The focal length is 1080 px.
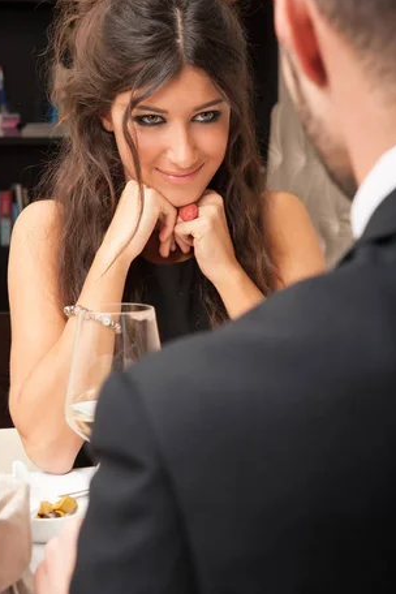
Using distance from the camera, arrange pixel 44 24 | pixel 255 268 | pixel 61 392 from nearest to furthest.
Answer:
1. pixel 61 392
2. pixel 255 268
3. pixel 44 24

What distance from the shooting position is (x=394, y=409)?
1.64 ft

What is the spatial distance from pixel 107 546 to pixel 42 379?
120 centimetres

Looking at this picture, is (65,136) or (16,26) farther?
(16,26)

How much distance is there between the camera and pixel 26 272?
1950 millimetres

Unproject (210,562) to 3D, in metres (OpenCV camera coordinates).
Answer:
(0.01, 0.13, 0.52)

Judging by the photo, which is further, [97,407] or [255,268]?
[255,268]

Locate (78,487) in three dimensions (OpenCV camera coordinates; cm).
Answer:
(-16, 25, 142)

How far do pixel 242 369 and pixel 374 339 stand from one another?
0.21 feet

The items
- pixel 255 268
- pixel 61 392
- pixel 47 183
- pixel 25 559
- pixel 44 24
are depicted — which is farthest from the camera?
pixel 44 24

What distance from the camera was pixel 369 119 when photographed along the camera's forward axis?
0.59 meters

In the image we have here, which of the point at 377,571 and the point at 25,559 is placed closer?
the point at 377,571

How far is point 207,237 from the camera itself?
1971mm

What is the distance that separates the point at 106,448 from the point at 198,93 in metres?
1.38

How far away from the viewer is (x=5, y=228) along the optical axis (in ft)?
14.2

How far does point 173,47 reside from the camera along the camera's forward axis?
184 centimetres

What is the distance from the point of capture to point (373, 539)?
505mm

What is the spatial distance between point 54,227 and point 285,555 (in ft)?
5.16

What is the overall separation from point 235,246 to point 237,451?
1.59m

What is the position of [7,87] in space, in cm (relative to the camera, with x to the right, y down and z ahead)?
(-80, -88, 451)

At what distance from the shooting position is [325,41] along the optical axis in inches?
23.9

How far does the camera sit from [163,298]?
2.09 m

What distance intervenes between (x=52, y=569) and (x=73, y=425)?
0.30m
